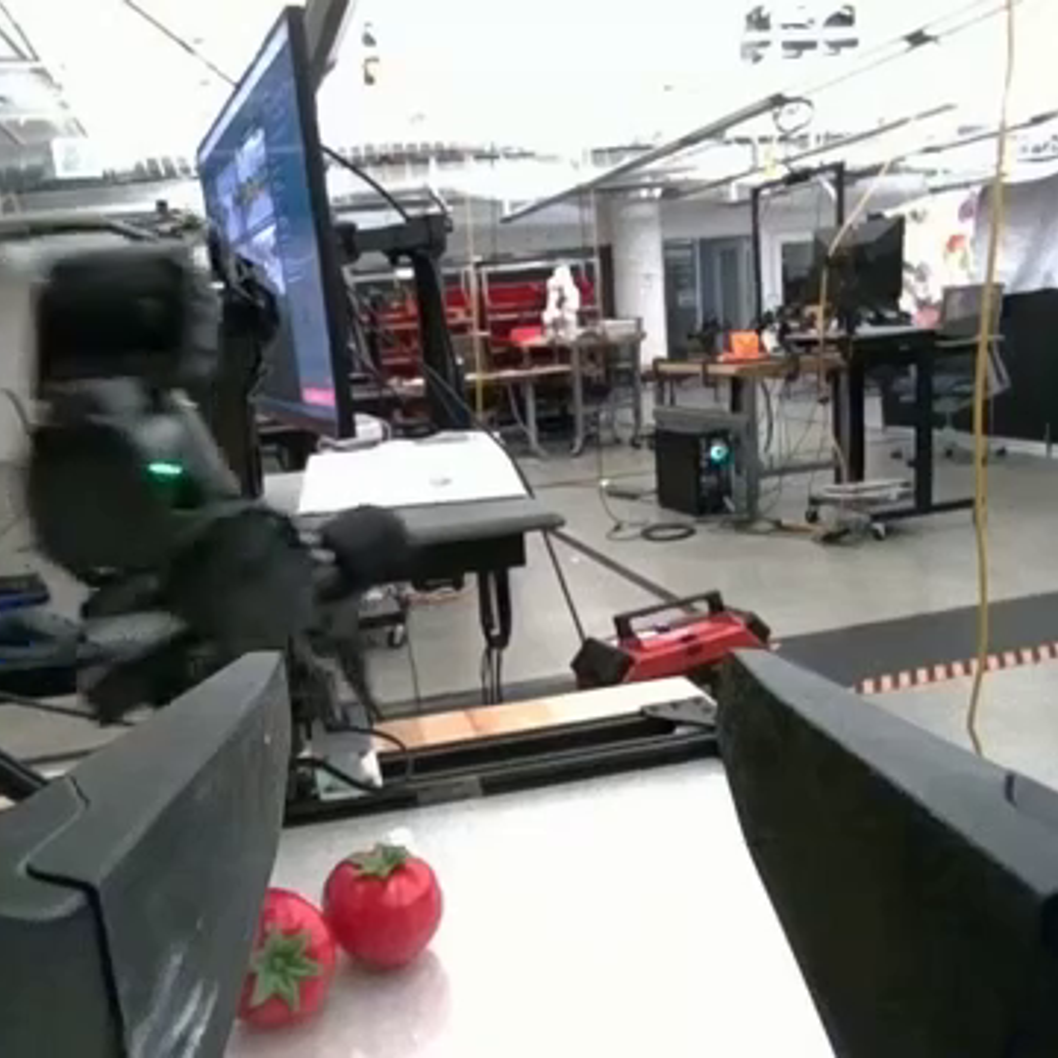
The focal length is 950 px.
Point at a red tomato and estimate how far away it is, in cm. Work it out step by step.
Position in the image: (383, 897)
Edge pixels: (342, 862), (425, 945)
Size in the image = √((425 - 342)² + (945 - 862)²) = 117 px
Real size ≈ 6.9 cm
Distance from the camera = focal length × real size / size in the image = 950 × 6.9 / 117 = 56.0 cm
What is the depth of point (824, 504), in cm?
530.9
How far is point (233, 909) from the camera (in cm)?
9.0
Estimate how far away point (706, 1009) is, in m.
0.518
